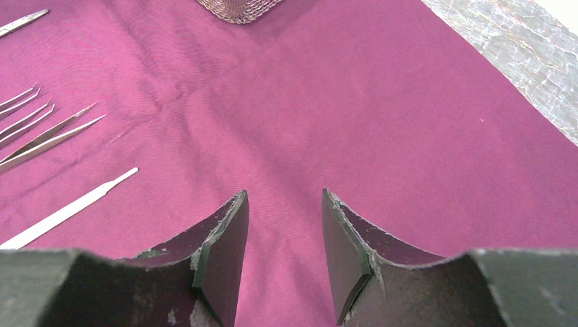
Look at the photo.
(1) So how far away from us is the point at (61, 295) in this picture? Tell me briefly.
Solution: Close to 3.1 centimetres.
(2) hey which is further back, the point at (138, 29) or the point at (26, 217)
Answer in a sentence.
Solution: The more distant is the point at (138, 29).
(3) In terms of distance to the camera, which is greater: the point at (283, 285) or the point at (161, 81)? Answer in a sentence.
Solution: The point at (161, 81), it's more distant.
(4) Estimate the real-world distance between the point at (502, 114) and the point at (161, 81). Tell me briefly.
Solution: About 35.8 centimetres.
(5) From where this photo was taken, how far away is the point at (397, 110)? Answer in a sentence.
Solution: It's roughly 30.4 centimetres from the lens.
